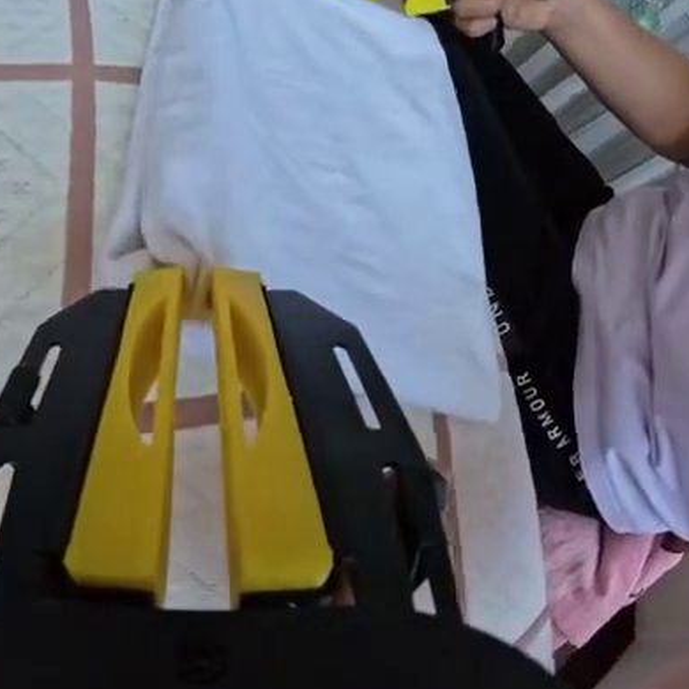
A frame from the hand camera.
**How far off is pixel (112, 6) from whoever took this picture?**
22.7 centimetres

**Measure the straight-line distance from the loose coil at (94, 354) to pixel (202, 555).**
No loose coil in this image

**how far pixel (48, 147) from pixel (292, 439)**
19.4 centimetres

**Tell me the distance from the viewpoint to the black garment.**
48.9 centimetres

